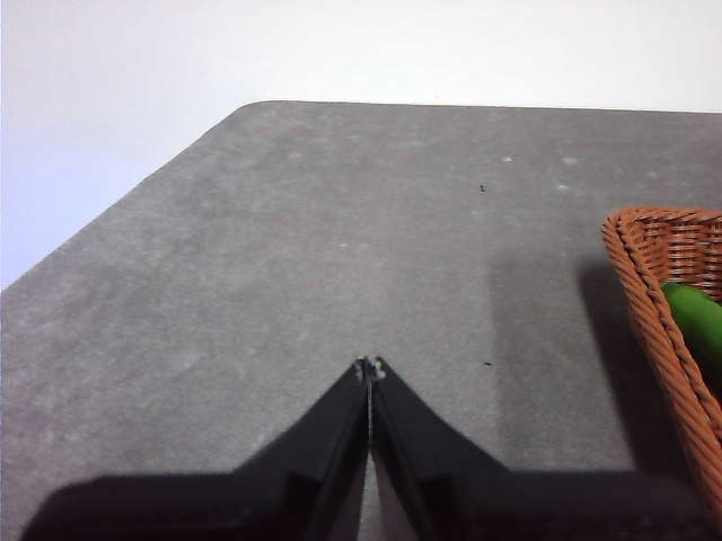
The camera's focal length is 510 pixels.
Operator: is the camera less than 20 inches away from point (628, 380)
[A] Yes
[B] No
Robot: [A]
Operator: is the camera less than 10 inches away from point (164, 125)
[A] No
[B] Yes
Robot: [A]
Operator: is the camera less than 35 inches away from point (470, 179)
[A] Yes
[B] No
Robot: [A]
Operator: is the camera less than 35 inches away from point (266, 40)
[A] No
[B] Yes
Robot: [B]
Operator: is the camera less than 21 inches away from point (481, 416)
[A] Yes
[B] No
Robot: [A]
